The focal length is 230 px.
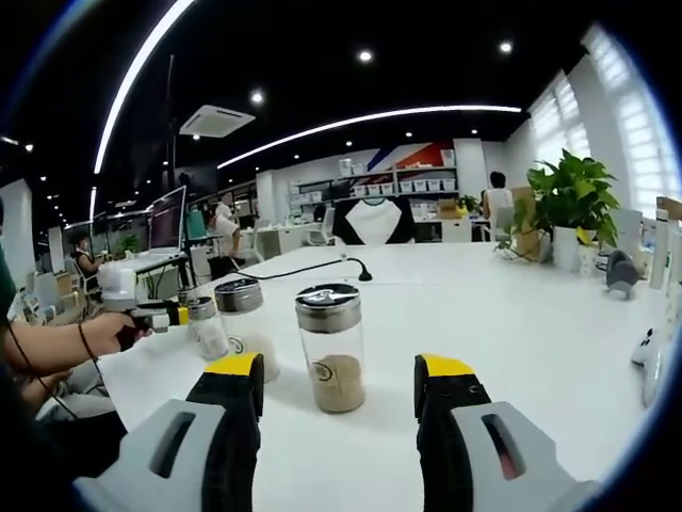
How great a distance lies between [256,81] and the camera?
2069mm

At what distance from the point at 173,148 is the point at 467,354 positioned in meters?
1.13

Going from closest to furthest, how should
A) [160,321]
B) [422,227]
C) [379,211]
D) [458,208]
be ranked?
[160,321] < [379,211] < [458,208] < [422,227]

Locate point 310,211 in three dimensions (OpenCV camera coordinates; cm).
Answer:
(-71.0, -111.1, 561.5)

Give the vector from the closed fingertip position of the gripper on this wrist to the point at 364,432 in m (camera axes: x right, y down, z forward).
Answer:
(0.012, 0.102, 0.026)

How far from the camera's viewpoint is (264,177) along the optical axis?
545.6 cm

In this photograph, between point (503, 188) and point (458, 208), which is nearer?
point (503, 188)

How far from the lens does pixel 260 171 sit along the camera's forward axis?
216.29 inches

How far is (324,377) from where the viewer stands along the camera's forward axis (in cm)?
17.1

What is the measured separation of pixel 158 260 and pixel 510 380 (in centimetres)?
89.3

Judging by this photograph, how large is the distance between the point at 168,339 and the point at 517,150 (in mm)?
5467

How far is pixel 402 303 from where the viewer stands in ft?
1.40

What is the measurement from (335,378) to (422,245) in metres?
0.96

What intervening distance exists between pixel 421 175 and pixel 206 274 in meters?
4.61

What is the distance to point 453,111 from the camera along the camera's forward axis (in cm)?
338.4

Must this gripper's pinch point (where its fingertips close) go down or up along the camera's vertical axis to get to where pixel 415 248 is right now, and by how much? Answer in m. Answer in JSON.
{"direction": "up", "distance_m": 0.090}

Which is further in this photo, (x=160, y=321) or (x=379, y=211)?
(x=379, y=211)

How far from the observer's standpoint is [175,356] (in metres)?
0.27

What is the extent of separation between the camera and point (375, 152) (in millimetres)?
5013

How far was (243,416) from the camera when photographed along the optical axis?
6.4 cm

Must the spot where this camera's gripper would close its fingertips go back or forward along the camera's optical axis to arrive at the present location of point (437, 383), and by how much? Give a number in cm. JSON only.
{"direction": "back", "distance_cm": 5.2}

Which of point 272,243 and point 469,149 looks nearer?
point 272,243

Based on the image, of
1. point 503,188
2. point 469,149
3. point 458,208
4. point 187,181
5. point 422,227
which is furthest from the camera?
point 469,149

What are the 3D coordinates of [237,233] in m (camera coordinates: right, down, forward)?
(-1.088, -0.241, 2.235)

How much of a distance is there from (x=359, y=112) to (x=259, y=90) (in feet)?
6.38

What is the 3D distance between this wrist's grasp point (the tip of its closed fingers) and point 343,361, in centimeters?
5.3

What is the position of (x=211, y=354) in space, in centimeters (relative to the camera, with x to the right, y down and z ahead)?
(-18.8, 14.6, 27.1)
